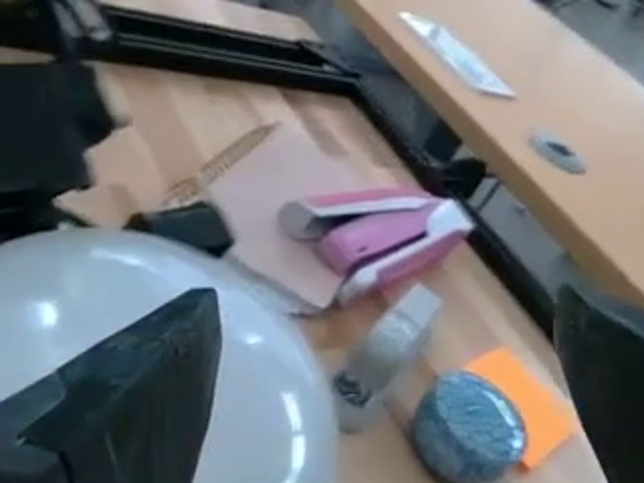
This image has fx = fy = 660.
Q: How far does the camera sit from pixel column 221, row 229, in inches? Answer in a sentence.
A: In camera coordinates, pixel column 221, row 229 has a depth of 9.3 inches.
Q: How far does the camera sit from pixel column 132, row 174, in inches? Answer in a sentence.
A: In camera coordinates, pixel column 132, row 174 has a depth of 18.3 inches.
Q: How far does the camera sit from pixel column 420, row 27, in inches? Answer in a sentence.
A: In camera coordinates, pixel column 420, row 27 has a depth of 33.1 inches.
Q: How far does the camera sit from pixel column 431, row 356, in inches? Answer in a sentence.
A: In camera coordinates, pixel column 431, row 356 has a depth of 18.0 inches.
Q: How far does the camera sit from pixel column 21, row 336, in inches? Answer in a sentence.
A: In camera coordinates, pixel column 21, row 336 has a depth of 5.6 inches.
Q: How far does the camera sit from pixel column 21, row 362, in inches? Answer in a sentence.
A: In camera coordinates, pixel column 21, row 362 has a depth of 5.5 inches.
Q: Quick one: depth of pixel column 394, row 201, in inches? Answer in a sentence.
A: In this image, the depth of pixel column 394, row 201 is roughly 20.2 inches.
